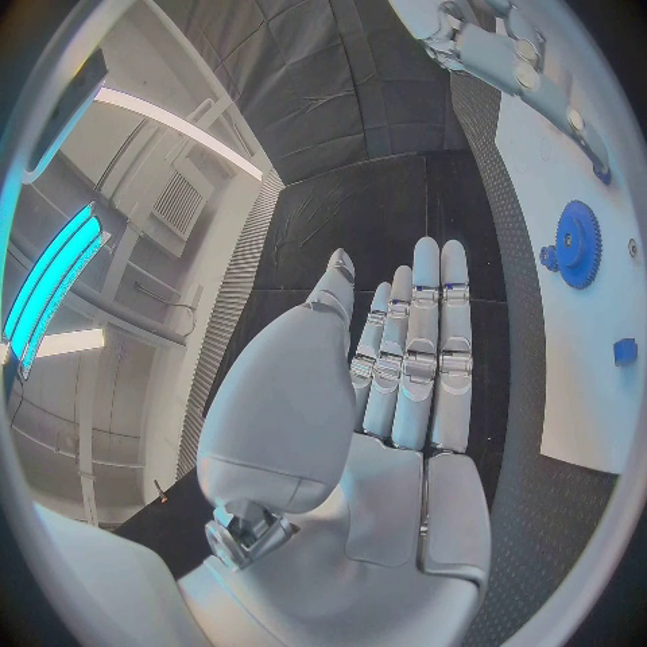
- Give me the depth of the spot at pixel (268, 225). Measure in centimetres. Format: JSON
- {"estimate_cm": 126.2}
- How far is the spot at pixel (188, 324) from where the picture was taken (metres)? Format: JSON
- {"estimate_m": 1.367}
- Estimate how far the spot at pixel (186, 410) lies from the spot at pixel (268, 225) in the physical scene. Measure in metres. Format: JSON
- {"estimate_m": 1.290}
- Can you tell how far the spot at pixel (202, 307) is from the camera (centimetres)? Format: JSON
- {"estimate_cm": 134.2}
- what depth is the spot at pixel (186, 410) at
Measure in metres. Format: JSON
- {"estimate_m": 1.085}
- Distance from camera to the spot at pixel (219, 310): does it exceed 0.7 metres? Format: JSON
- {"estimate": true}
